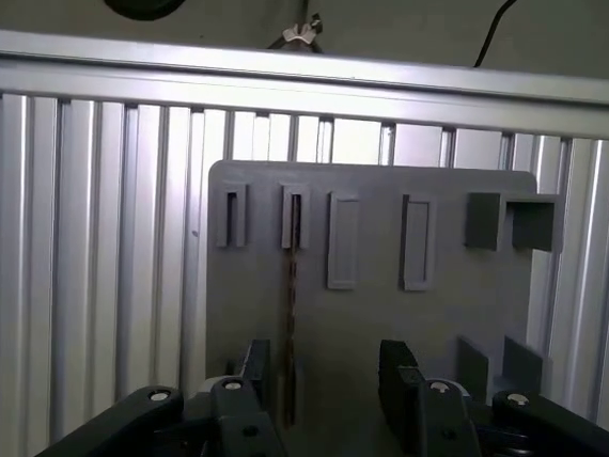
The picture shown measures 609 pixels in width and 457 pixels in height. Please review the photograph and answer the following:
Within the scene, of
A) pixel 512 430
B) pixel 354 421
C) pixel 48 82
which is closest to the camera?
pixel 512 430

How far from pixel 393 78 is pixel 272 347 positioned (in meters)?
0.18

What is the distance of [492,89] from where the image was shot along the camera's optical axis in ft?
0.89

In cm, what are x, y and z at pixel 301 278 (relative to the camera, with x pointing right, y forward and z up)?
(-0.2, 26.0, -3.0)

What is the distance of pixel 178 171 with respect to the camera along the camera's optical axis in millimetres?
256

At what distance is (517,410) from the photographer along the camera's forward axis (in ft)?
0.34

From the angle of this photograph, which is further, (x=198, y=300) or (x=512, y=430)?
(x=198, y=300)

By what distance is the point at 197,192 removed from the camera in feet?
0.85

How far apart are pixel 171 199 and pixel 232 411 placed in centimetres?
18.5

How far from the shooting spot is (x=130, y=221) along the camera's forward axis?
25.7 cm

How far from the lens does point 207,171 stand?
0.842 feet

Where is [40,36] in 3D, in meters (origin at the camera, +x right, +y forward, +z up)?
(-0.156, 0.240, 0.113)

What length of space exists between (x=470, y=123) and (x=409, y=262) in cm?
9.8

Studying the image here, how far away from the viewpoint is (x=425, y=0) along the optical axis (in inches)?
41.03

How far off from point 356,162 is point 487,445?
0.611 ft

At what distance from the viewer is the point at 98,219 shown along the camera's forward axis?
253 mm

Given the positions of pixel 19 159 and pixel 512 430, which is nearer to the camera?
pixel 512 430

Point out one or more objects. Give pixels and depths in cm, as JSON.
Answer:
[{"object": "grey tray", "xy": [440, 317], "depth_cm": 27.1}]
